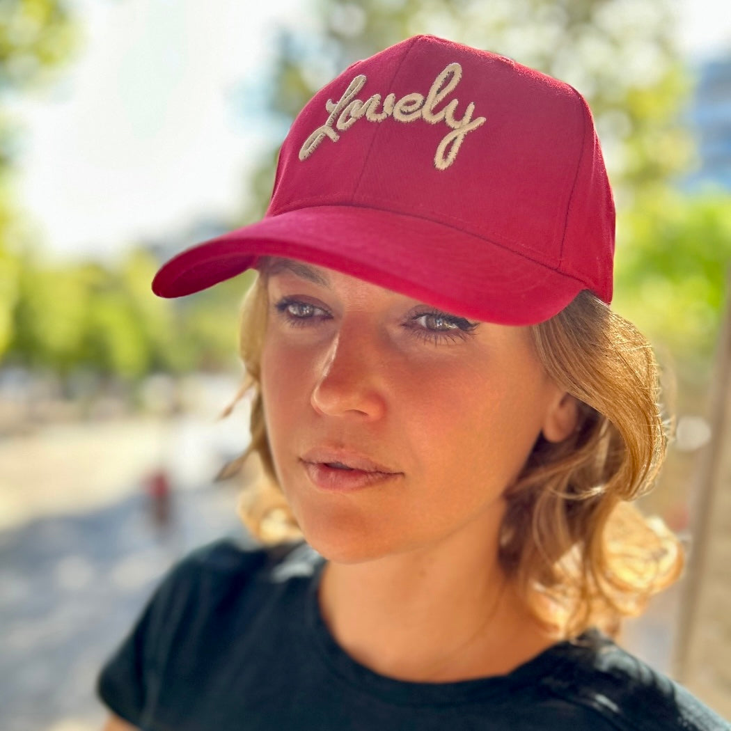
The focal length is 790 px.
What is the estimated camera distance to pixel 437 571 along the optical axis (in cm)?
89

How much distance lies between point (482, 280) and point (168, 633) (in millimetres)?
672

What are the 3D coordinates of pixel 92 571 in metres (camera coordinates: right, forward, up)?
(-2.27, 6.53, -1.71)

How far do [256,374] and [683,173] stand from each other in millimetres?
8352

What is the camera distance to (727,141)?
4097cm

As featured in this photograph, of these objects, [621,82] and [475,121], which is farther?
[621,82]

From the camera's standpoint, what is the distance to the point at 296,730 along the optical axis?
0.88 m

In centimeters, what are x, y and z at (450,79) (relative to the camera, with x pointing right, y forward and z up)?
(8, 74, 27)

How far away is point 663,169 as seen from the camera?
7543 mm

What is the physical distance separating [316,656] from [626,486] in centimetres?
41

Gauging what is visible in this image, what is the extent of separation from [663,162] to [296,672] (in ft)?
24.7

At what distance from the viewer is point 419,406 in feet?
2.44

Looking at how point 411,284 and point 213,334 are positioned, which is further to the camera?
point 213,334

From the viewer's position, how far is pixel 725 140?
41.0 metres

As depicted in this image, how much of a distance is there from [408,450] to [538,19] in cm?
604

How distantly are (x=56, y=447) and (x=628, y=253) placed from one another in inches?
358

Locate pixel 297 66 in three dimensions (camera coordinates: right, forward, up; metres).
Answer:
(-0.59, 6.78, 2.58)

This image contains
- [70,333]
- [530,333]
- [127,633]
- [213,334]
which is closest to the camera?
[530,333]

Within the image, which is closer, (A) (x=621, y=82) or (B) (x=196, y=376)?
(A) (x=621, y=82)

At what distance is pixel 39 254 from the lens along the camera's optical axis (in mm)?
14516

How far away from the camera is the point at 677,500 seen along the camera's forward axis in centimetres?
446

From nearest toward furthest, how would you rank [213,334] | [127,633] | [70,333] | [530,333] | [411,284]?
[411,284], [530,333], [127,633], [70,333], [213,334]

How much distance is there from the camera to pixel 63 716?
4.23 metres
